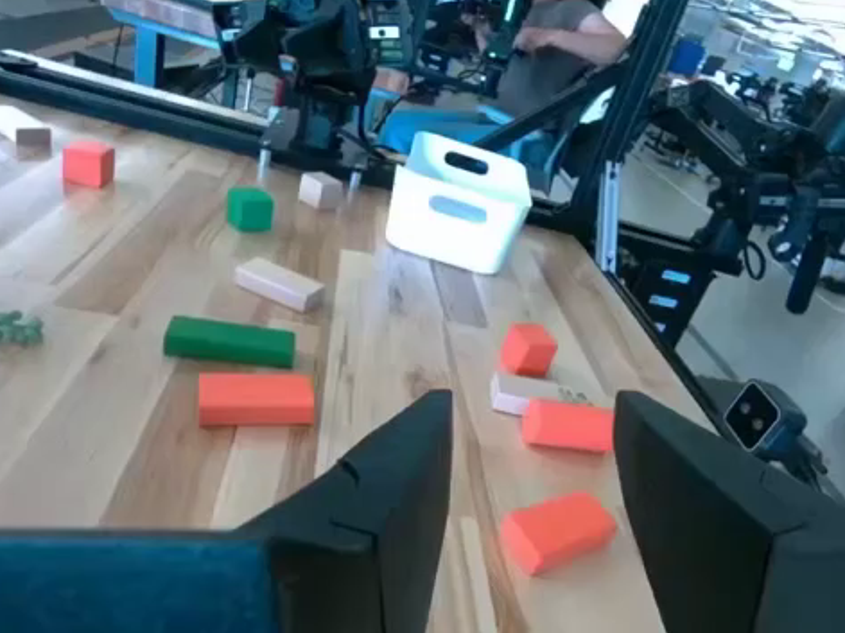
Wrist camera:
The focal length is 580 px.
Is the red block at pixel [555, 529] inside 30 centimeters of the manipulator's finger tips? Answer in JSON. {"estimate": true}
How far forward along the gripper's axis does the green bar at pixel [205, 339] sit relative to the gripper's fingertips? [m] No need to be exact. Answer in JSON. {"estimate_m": 0.23}
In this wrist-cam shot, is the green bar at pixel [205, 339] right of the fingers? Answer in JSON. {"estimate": false}
